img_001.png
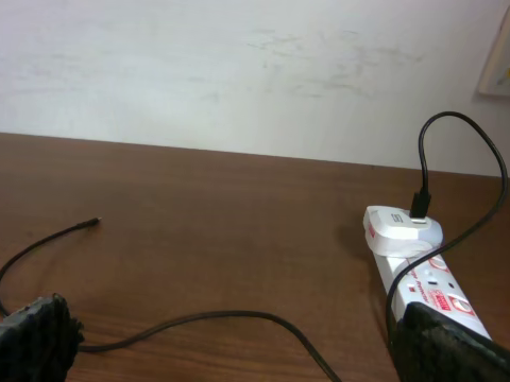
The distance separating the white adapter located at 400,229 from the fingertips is 29.7 centimetres.
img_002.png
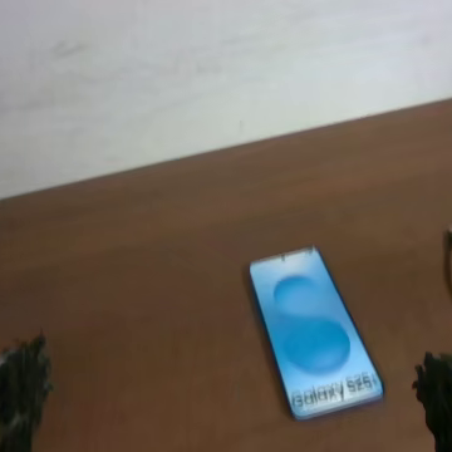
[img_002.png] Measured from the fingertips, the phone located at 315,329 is 27.3 centimetres away.
